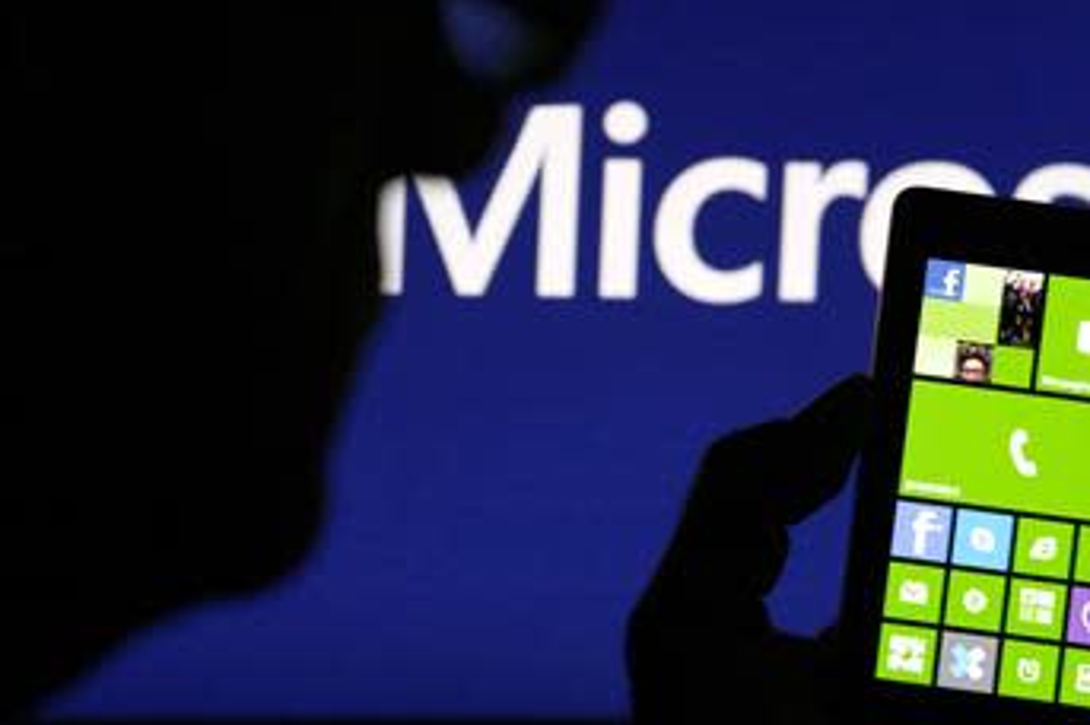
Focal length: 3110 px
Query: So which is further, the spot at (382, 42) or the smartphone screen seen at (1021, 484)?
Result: The farther one is the smartphone screen seen at (1021, 484).
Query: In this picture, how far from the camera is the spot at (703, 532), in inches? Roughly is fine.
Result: Approximately 25 inches.
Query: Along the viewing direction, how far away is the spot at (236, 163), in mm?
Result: I'd estimate 467 millimetres.
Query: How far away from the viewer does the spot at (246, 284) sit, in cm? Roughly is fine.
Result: Looks like 47 centimetres.
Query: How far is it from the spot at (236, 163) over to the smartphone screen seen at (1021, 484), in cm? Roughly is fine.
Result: It comes to 25 centimetres.
